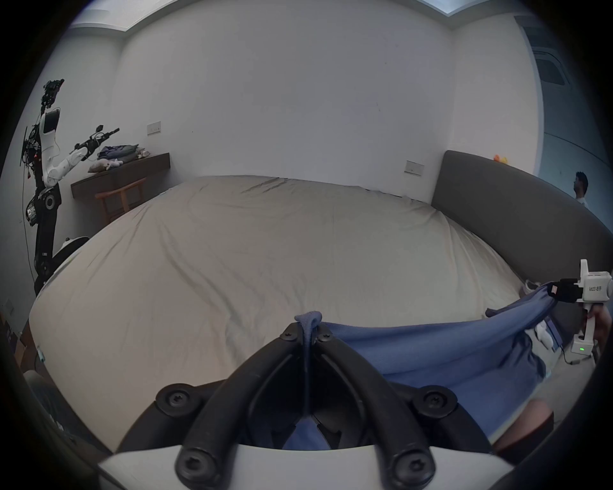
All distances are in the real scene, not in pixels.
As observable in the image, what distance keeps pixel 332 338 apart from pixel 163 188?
1.841 m

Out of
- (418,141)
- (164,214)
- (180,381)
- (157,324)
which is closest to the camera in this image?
(180,381)

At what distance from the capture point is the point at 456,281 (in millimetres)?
440

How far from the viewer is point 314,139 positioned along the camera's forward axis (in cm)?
112.0

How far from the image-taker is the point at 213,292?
1.117ft

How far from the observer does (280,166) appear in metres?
1.224

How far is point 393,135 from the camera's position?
3.535 feet

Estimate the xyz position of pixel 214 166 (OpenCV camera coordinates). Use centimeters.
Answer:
(-71.4, -61.4, 119.8)

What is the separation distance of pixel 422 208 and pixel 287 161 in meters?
1.006

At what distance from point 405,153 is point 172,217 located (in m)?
1.526

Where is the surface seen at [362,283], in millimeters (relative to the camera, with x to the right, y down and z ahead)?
(134, 90, 418)

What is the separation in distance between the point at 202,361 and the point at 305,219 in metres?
0.569

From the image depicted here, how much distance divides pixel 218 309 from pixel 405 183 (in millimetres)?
1494

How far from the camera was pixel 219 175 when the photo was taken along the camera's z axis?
1214 millimetres

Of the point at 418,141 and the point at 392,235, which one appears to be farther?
the point at 418,141

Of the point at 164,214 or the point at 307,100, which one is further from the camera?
the point at 307,100

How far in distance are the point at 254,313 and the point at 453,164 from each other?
1.551m

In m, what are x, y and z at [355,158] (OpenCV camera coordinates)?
(0.352, -0.632, 1.191)

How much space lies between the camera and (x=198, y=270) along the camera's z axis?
1.278 ft

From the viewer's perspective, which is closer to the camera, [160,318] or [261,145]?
[160,318]

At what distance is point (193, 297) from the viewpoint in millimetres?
320

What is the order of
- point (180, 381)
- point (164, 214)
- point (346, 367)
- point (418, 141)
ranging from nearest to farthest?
point (346, 367)
point (180, 381)
point (164, 214)
point (418, 141)

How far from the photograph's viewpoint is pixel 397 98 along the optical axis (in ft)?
3.007
